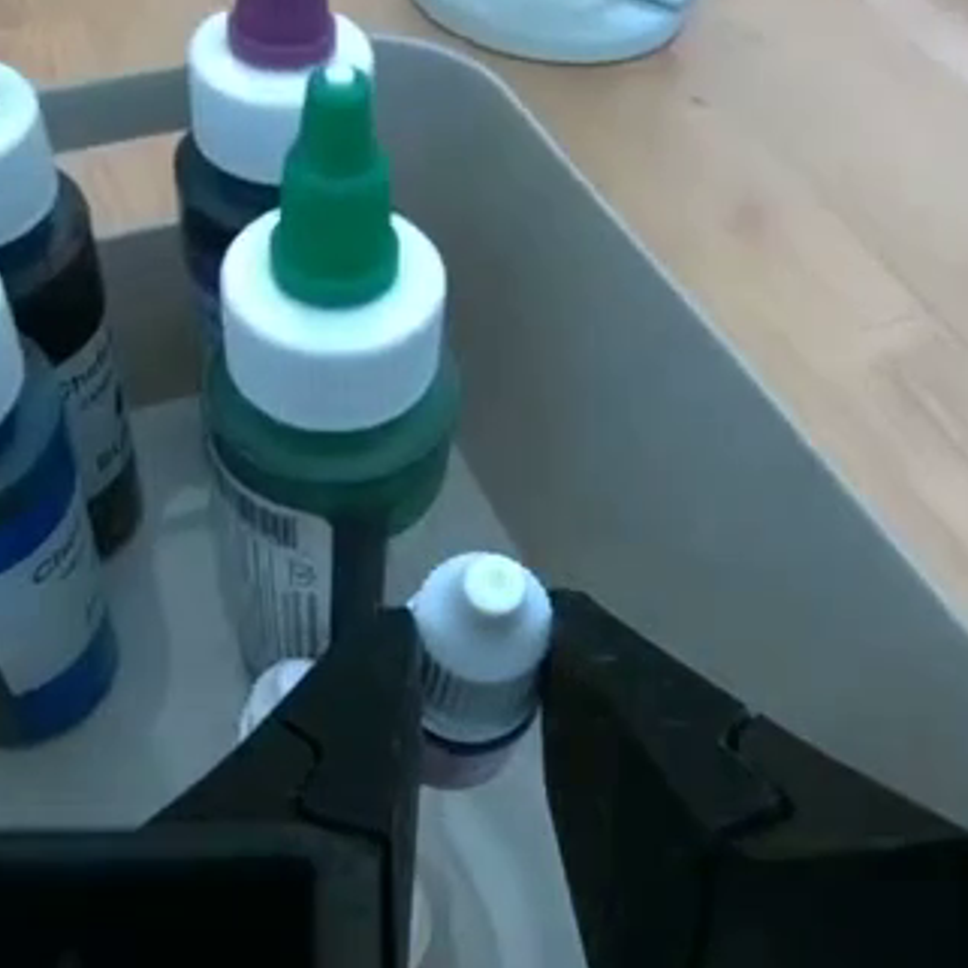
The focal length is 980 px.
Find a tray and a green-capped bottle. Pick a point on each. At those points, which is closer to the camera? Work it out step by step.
Tray: pixel (640, 477), depth ≈ 16.6 cm
Green-capped bottle: pixel (333, 378), depth ≈ 11.5 cm
Depths: 11.5 < 16.6
Answer: green-capped bottle
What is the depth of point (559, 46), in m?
0.325
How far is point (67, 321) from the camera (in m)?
0.147
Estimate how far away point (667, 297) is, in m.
0.149
